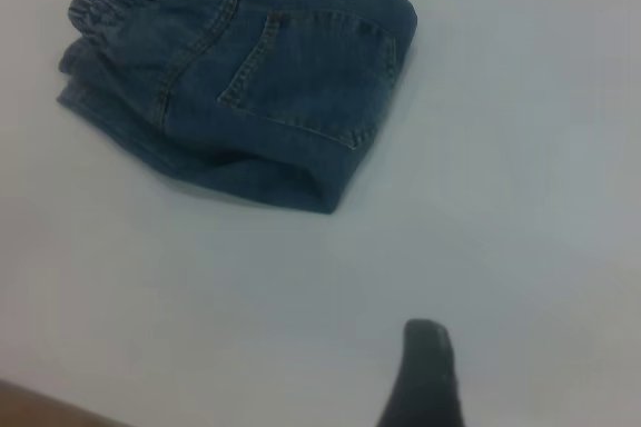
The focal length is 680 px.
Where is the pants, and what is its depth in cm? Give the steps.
Position in the image: (246, 79)
Endpoints: (74, 26), (389, 105)
Span in the image = √((389 - 74)² + (105 - 26)²) = 325 px
Real span ≈ 24.7 cm
Depth = focal length × real span / span in the image = 680 × 24.7 / 325 = 51.7 cm
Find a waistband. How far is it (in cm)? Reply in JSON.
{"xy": [106, 6], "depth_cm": 50.9}
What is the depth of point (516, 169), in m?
0.529
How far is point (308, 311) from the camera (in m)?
0.457
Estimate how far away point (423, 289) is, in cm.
46.7
